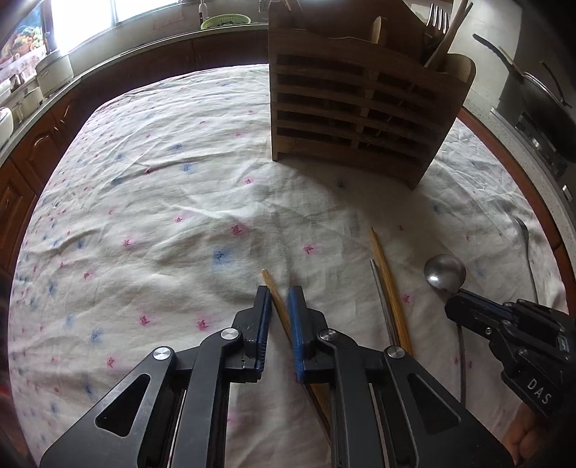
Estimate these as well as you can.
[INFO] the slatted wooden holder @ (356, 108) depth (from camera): 136 mm
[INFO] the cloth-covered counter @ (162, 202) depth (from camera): 161 mm
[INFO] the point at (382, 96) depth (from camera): 122 mm
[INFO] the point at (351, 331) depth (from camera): 115 mm
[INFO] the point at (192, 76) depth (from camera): 327 mm
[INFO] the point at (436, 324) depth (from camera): 114 mm
